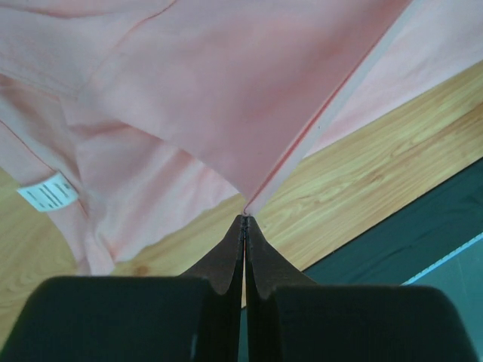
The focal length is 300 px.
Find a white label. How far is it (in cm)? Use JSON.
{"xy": [47, 191], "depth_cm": 21.8}
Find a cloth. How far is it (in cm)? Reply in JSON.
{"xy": [226, 98], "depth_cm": 22.2}
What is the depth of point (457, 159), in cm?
33.6
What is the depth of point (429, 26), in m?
0.257
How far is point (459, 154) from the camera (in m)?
0.333
